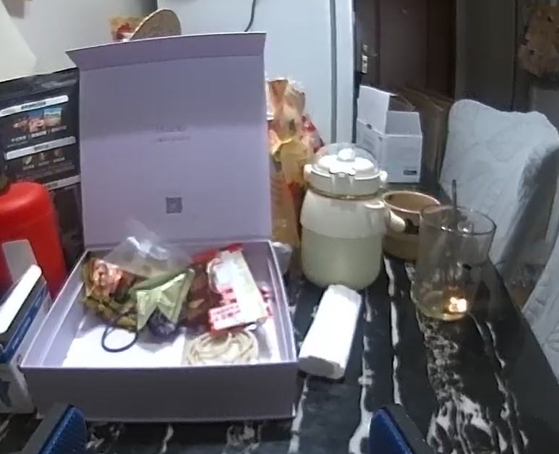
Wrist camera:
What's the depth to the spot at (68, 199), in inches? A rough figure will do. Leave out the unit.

20

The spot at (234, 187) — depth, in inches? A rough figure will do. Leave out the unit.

20

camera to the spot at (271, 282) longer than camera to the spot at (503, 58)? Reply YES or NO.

NO.

